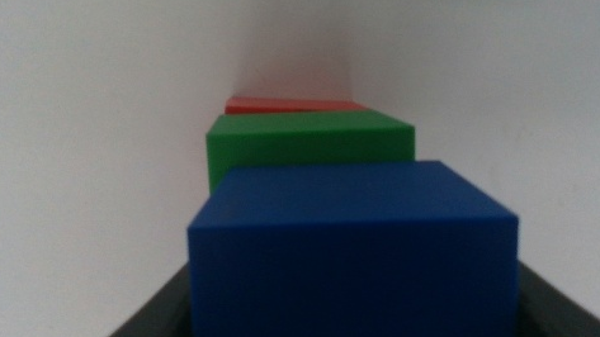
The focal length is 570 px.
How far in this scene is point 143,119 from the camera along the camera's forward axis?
227 millimetres

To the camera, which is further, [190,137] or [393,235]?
[190,137]

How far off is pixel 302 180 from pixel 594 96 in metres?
0.172

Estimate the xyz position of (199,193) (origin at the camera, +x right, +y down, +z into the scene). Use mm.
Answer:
(-40, 10, 233)

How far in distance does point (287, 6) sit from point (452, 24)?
0.067 meters

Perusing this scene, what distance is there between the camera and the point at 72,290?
0.777ft

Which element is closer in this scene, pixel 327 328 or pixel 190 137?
pixel 327 328

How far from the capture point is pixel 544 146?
0.796ft

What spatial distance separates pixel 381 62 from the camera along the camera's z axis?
229 millimetres

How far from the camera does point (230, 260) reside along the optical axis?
0.092 m

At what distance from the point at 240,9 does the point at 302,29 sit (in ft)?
0.083

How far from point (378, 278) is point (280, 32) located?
151 millimetres

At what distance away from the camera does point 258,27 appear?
0.223 metres

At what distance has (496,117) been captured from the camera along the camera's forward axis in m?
0.238

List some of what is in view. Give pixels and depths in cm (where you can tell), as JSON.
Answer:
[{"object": "blue cube", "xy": [353, 267], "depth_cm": 9.3}, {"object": "red cube", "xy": [294, 105]}, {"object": "green cube", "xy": [306, 142], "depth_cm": 14.7}]

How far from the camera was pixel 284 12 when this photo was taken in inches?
8.79

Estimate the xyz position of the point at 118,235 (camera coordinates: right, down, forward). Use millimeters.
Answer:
(-73, 27, 235)
